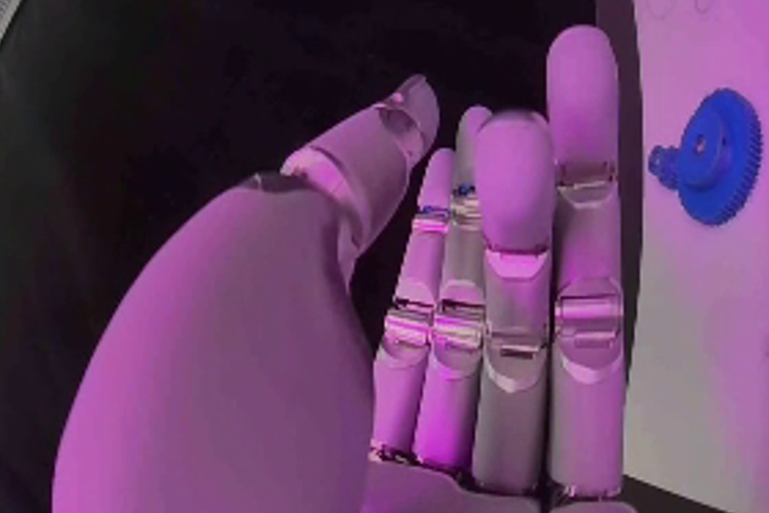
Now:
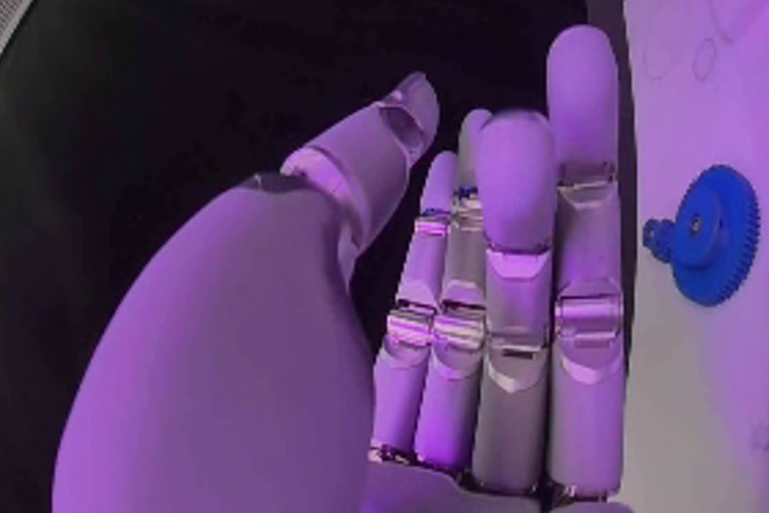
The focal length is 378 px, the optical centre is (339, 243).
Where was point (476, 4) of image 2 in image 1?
out of view
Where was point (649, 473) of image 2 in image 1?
[663, 393]
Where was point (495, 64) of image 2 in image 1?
[500, 16]
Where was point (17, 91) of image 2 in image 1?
[22, 72]
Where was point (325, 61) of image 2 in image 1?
[331, 19]
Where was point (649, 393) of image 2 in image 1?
[660, 316]
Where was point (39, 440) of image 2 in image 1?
[58, 412]
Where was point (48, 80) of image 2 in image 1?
[52, 58]
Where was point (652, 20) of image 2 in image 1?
out of view
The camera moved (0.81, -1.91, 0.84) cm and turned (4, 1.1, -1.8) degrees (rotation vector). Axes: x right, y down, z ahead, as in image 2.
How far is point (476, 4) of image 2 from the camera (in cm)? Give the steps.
Same point in image 1: out of view, so can't triangulate
Depth ≈ 71.3 cm
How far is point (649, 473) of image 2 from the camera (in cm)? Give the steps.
Same point in image 1: (663, 393)
Lens distortion: too large to triangulate
Depth ≈ 17.2 cm
